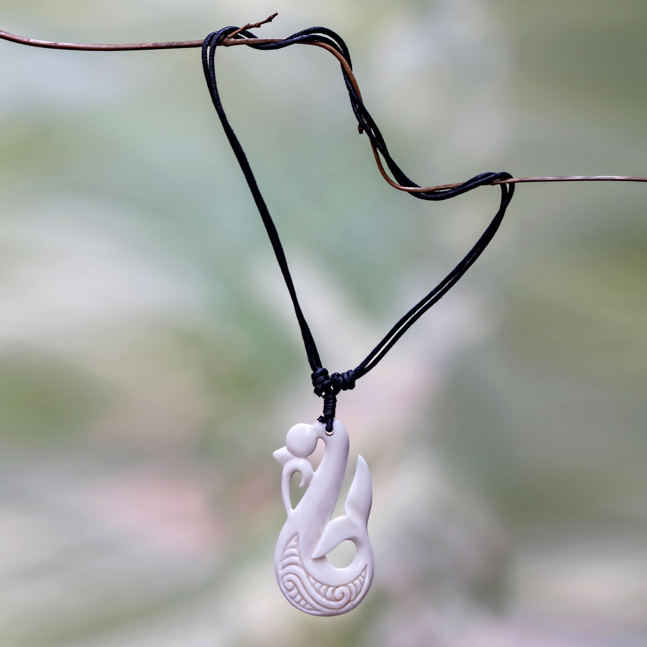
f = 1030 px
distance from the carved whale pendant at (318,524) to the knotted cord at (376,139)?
about 104 mm

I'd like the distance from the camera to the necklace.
about 276 mm

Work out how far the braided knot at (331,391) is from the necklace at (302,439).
about 15 mm

